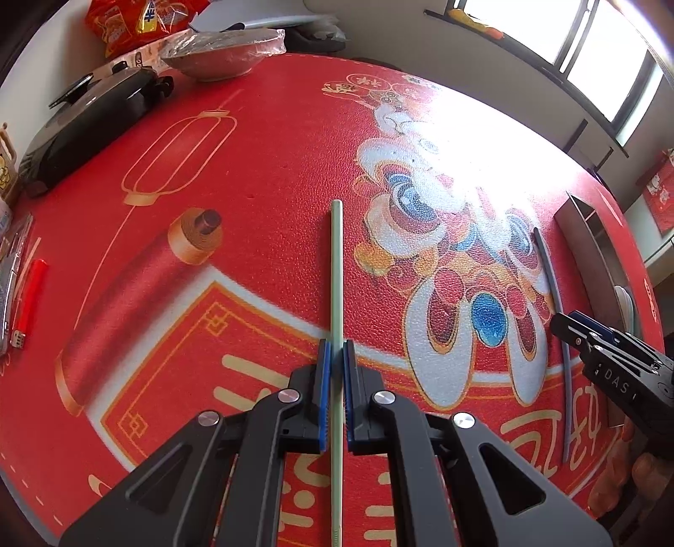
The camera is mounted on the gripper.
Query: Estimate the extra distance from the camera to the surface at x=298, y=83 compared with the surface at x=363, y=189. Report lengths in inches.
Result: About 3.8 inches.
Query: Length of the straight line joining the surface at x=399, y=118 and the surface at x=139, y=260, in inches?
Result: approx 12.1 inches
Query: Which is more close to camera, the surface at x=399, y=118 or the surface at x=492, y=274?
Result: Pretty sure it's the surface at x=492, y=274.
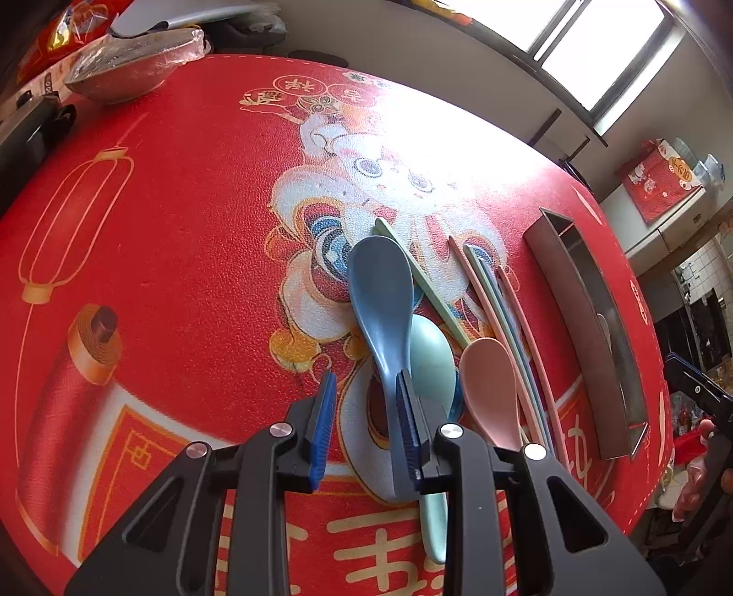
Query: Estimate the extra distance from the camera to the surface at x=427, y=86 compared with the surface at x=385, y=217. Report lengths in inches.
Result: About 28.6 inches.
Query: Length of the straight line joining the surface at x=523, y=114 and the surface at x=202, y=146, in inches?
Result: approx 59.5 inches
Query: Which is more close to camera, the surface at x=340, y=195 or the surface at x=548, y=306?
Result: Pretty sure it's the surface at x=340, y=195.
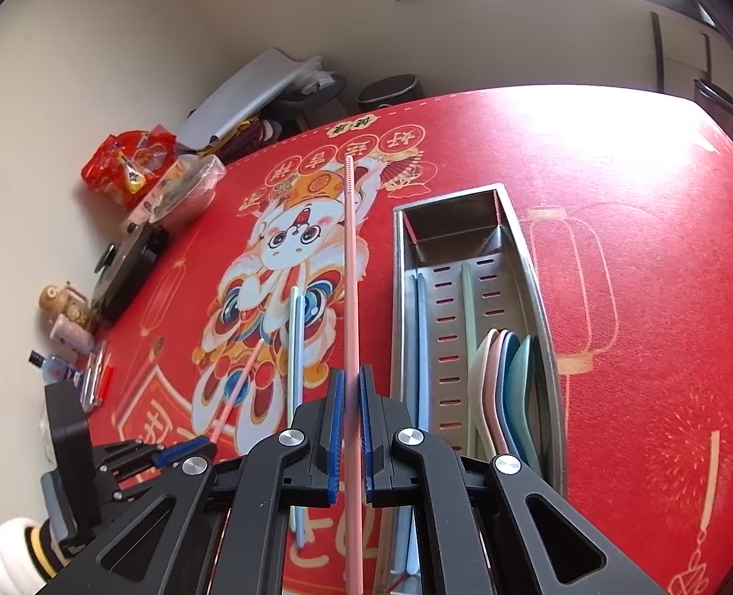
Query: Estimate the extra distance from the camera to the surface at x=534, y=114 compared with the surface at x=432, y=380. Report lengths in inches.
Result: About 4.7 inches.
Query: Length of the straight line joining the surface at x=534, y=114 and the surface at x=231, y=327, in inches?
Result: approx 18.9 inches
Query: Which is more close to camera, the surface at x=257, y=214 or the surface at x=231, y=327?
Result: Pretty sure it's the surface at x=231, y=327.
